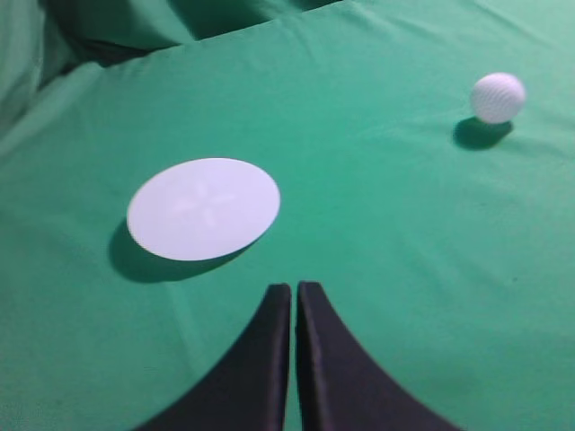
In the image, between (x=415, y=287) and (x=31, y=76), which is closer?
(x=415, y=287)

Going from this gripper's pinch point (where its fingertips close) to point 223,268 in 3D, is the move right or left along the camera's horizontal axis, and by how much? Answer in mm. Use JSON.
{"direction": "left", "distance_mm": 47}

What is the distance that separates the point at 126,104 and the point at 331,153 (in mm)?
293

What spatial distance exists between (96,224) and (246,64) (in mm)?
295

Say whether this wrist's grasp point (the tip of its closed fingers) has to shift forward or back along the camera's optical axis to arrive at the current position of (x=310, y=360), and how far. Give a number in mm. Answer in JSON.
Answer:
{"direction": "back", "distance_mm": 40}

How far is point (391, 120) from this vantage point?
39.9 cm

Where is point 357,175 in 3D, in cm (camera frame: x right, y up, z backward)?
(5.5, 2.0, -35.0)

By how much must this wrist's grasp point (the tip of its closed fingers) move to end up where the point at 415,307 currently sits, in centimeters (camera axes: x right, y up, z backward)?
(7.0, -2.9, -13.1)

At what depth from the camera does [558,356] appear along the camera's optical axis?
216 millimetres

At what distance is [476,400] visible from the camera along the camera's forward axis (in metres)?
0.208

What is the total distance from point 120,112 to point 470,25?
1.381 feet

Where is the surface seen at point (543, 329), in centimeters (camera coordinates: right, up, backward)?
(13.0, -6.6, -22.7)

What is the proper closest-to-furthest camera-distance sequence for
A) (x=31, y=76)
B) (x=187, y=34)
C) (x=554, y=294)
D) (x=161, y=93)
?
(x=554, y=294), (x=161, y=93), (x=31, y=76), (x=187, y=34)

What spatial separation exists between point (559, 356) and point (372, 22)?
48.1 centimetres

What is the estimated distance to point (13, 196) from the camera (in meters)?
0.426

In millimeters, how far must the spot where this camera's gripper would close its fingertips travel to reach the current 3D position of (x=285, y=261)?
176

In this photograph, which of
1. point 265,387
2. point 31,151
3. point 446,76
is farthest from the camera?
point 31,151

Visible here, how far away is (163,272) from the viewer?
1.022ft

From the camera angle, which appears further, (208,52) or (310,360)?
(208,52)

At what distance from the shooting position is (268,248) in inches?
12.18

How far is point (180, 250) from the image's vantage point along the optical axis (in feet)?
1.026

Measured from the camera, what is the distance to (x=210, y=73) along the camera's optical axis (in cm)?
56.4

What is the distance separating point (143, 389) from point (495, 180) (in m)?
0.265

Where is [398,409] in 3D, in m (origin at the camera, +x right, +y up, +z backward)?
(0.016, -0.030, -0.065)

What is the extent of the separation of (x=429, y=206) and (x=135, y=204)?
0.737 ft

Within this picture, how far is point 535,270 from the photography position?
0.253 meters

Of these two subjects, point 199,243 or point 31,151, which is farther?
point 31,151
